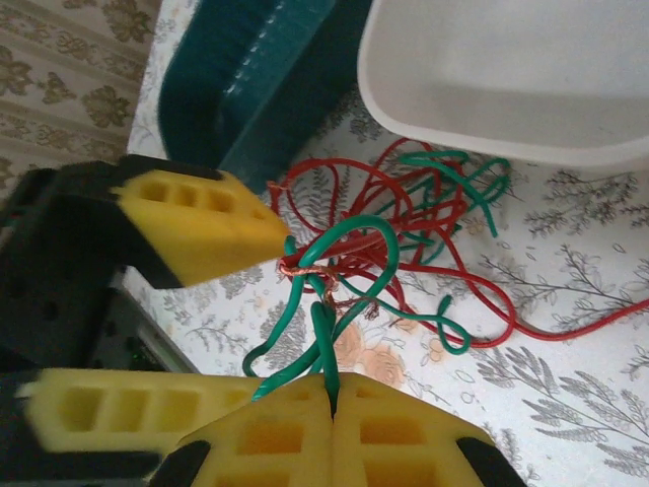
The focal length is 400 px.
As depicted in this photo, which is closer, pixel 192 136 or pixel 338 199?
pixel 338 199

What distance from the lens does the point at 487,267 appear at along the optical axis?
21.8cm

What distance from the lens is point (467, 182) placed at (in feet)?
0.741

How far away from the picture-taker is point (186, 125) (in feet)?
1.284

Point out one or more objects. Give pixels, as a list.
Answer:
- green cable [325,350]

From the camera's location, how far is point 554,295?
0.638ft

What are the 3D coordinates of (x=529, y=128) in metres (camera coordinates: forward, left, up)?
(0.210, -0.108, 0.061)

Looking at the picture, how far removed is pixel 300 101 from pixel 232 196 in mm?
149

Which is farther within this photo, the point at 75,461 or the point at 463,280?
the point at 463,280

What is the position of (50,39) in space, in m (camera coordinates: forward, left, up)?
(0.569, 0.403, 0.297)

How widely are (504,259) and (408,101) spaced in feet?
0.336

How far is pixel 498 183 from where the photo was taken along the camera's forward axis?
218 millimetres

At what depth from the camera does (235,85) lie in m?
0.404

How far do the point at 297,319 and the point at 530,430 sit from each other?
17.6 cm

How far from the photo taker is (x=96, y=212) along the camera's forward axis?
0.465 feet

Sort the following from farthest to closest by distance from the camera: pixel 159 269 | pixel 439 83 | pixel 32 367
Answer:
pixel 439 83 > pixel 159 269 > pixel 32 367

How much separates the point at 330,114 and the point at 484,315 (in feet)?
0.627

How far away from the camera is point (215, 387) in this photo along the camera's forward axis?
10.7 centimetres
